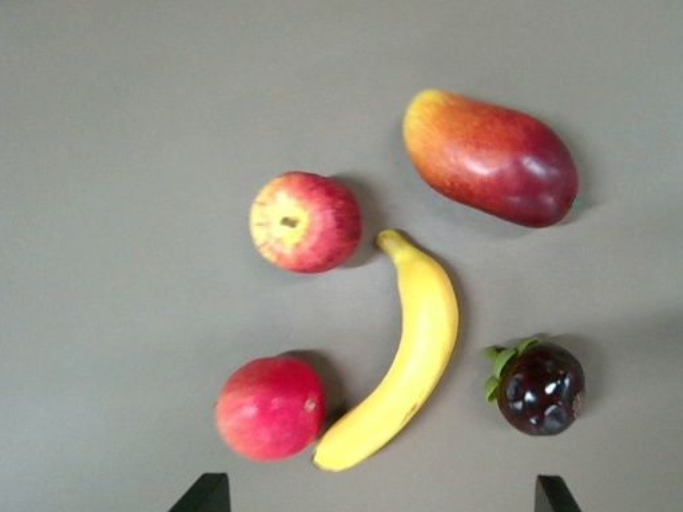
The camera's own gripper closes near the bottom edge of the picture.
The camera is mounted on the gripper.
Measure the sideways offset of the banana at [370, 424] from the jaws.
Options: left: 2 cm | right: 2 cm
left: 2 cm
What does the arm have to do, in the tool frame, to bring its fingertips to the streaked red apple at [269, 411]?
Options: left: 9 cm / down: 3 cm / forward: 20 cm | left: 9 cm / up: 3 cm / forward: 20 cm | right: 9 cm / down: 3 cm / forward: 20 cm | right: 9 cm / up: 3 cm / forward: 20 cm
left: 9 cm / down: 3 cm / forward: 20 cm
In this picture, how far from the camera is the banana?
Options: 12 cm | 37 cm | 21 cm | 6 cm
37 cm
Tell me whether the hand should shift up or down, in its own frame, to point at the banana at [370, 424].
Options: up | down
down
